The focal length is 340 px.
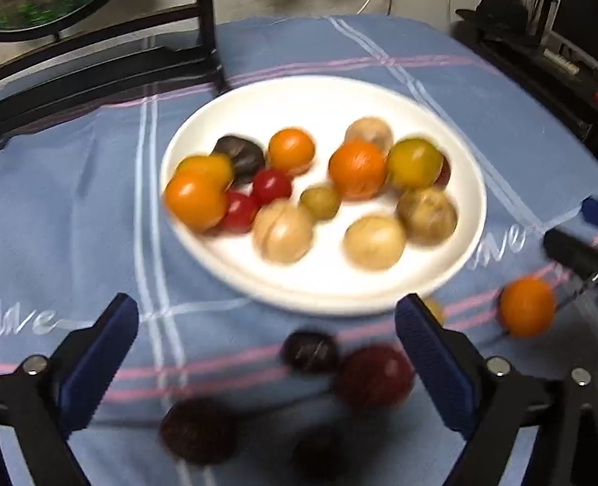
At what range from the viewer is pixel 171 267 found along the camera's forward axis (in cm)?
21.9

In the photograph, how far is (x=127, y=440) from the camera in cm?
15.1

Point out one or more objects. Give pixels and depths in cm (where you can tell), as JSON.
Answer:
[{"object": "loose orange", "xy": [527, 306], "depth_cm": 18.4}, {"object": "monitor", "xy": [592, 19]}, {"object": "white plate", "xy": [472, 205], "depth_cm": 23.5}]

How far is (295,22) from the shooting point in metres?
0.462

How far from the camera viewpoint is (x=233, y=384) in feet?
0.592

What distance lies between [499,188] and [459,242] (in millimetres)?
109

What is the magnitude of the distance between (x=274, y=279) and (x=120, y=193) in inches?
6.01

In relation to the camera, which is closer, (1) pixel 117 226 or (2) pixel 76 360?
(2) pixel 76 360

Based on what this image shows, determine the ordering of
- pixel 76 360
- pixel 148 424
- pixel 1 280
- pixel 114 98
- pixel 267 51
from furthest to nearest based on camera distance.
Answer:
1. pixel 267 51
2. pixel 114 98
3. pixel 1 280
4. pixel 148 424
5. pixel 76 360

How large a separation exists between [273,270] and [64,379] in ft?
0.530

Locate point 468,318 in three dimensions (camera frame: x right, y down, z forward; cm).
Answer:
(11.9, 5.5, 21.0)

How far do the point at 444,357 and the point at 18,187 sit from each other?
1.216 ft

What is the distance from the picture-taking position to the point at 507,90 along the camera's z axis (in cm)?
38.7

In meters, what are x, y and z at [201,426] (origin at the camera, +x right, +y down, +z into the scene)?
(-0.047, 0.097, 0.150)

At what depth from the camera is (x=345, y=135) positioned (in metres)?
0.284

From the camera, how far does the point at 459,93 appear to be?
1.172 ft

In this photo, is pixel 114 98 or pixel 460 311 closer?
pixel 460 311

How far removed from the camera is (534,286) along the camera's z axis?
188 mm
